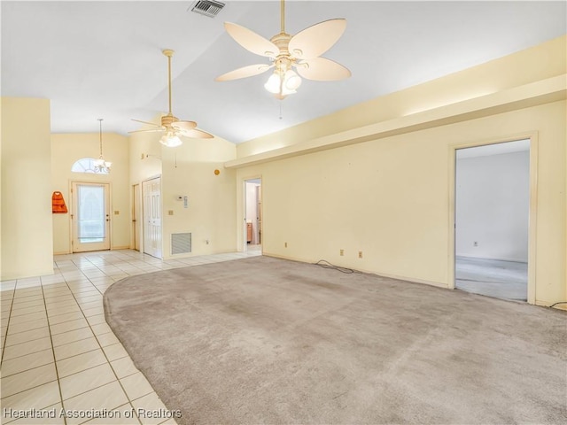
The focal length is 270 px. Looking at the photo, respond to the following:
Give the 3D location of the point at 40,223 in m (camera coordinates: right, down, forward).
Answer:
(-4.53, 0.21, 5.07)

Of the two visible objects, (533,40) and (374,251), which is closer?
(533,40)

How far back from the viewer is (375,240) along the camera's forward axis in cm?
509

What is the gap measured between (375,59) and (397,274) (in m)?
3.47

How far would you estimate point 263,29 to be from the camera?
11.6 ft

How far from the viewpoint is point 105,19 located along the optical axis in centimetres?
307

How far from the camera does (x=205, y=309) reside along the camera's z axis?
134 inches

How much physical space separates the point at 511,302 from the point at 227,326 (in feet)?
12.1

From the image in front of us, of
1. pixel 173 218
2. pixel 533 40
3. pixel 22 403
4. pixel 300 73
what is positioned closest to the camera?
pixel 22 403

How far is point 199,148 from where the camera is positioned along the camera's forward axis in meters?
7.40

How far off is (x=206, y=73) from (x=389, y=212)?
158 inches

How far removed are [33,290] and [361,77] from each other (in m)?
6.11

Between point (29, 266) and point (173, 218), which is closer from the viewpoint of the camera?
point (29, 266)

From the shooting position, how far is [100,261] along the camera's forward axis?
662cm

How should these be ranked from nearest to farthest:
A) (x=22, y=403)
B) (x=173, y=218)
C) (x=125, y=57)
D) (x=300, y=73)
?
(x=22, y=403) → (x=300, y=73) → (x=125, y=57) → (x=173, y=218)

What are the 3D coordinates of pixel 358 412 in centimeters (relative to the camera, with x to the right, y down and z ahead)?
(46, 122, 166)

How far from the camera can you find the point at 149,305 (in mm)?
3512

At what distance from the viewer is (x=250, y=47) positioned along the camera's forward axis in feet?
7.45

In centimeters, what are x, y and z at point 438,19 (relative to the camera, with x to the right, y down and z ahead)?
(175, -217, 306)

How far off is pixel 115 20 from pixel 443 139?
15.3ft

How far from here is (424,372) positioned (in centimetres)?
206

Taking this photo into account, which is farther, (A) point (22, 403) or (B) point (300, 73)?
(B) point (300, 73)

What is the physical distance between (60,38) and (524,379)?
18.9 ft
